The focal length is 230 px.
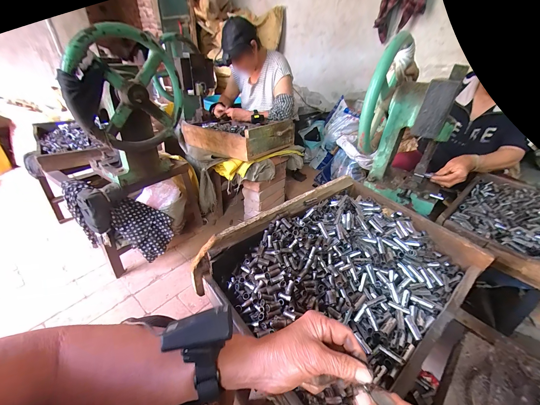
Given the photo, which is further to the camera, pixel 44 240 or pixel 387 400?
pixel 44 240

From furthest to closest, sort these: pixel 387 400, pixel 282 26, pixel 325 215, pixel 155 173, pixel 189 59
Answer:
pixel 282 26, pixel 189 59, pixel 155 173, pixel 325 215, pixel 387 400

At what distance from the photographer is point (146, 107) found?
71.3 centimetres

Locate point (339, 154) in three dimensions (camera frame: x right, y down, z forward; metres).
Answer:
(0.478, -0.334, 1.587)

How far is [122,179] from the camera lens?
809mm

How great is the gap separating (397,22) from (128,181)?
1952 millimetres

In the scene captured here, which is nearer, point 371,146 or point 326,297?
point 326,297

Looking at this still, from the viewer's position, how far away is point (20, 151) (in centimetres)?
149.8

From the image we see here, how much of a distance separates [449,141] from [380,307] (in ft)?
2.945

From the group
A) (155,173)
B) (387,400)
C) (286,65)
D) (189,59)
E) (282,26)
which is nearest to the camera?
(387,400)

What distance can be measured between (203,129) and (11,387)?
1.003 m

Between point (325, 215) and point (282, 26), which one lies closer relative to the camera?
point (325, 215)

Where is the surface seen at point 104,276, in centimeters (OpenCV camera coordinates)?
(-67.1, 29.9, 93.2)

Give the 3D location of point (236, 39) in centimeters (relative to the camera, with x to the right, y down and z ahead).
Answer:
(-16.7, -80.4, 113.2)

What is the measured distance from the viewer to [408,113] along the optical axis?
68.7cm

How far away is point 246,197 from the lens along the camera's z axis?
3.936 ft

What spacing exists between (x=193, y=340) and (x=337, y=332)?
16.1cm

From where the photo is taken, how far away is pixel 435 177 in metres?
0.751

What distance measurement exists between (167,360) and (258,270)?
221 mm

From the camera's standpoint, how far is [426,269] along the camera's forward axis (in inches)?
18.82

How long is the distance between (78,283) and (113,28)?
0.924 metres

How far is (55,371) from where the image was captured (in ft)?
0.687

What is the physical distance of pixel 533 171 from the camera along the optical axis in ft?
3.803
